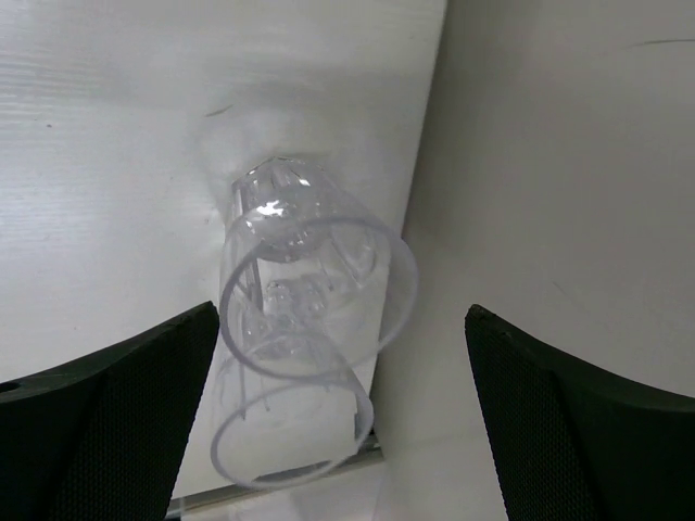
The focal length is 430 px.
The camera sees the white side wall seen at 565,163 at a depth of 179 millimeters.
The camera sees the point at 646,252 at a depth of 149 millimeters.
The camera sees the point at 174,48 at a depth of 181 millimeters.
The camera sees the point at 190,41 at a depth of 182 millimeters.
The camera sees the point at 153,157 at a depth of 202 millimeters.
The camera sees the point at 437,245 at a depth of 277 millimeters.
In this image, the depth of the point at 418,101 is roughly 230 millimeters.
From the lens, the point at 131,253 is about 224 millimeters away.
